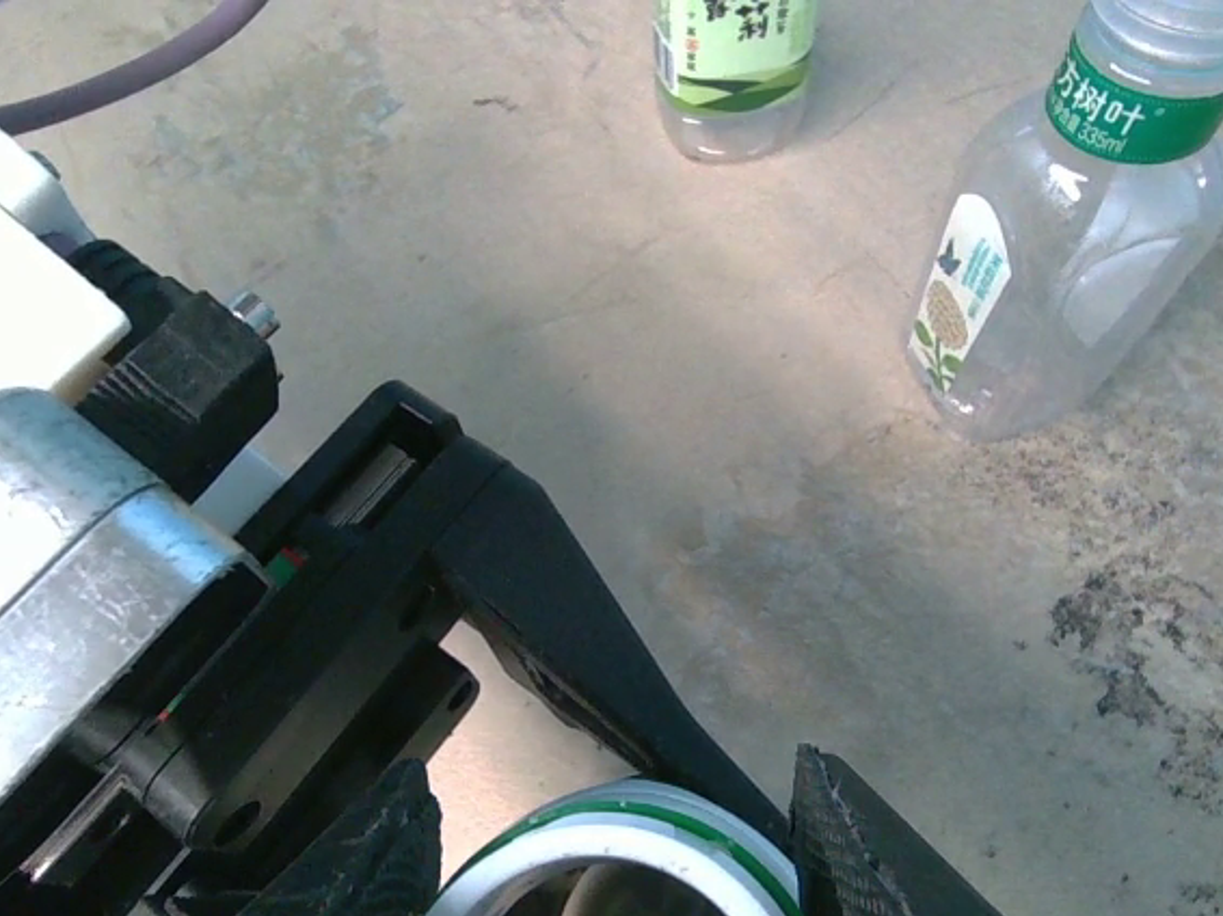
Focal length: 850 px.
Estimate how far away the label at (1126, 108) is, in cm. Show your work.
Physical span ≈ 3.9 cm
Endpoints: (1048, 86), (1215, 133)
Span in pixels = √((1215 − 1048)² + (133 − 86)²) = 173 px
Depth = focal length × physical span ÷ span in pixels = 850 × 3.9 ÷ 173 = 19.2 cm
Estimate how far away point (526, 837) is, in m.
0.074
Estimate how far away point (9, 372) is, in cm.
7.2
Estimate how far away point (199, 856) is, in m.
0.124
